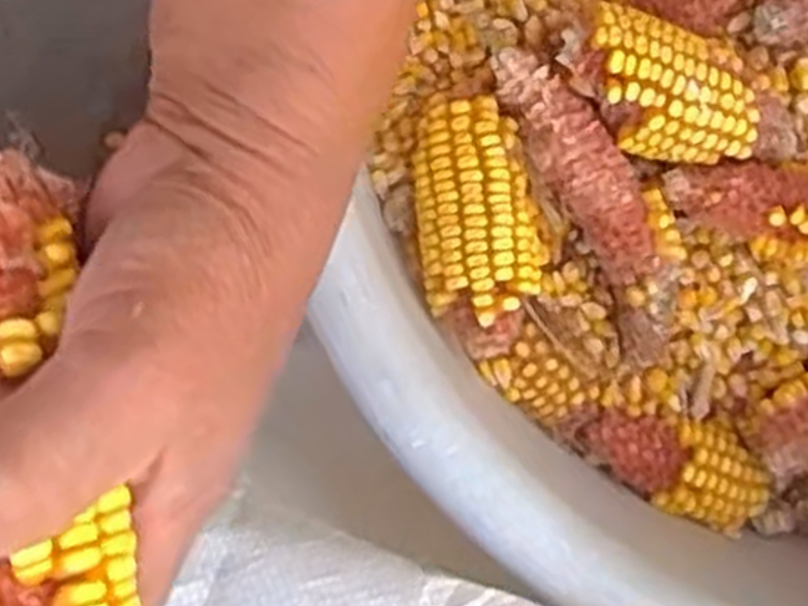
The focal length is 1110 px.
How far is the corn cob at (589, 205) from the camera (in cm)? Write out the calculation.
Edge pixels: (508, 47), (662, 357)
Real size ≈ 12.9 cm
Size in the image = √((662 - 508)² + (357 - 47)²) = 346 px
Distance from the camera = focal length × real size / size in the image = 1110 × 12.9 / 346 = 41.4 cm
